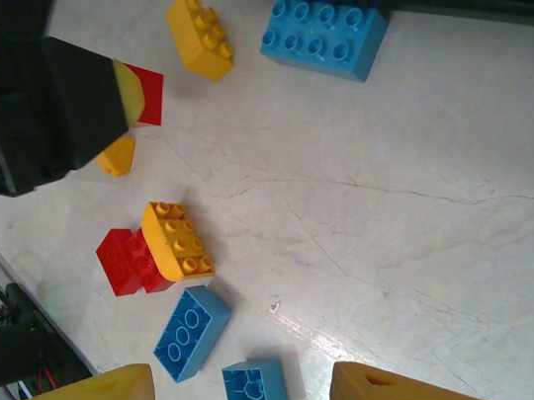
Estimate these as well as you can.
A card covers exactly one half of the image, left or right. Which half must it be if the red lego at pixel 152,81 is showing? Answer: Right.
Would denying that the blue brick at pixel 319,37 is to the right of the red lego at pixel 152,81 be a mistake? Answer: Yes.
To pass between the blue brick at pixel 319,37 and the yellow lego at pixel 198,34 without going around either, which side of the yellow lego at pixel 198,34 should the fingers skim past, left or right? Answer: Right.
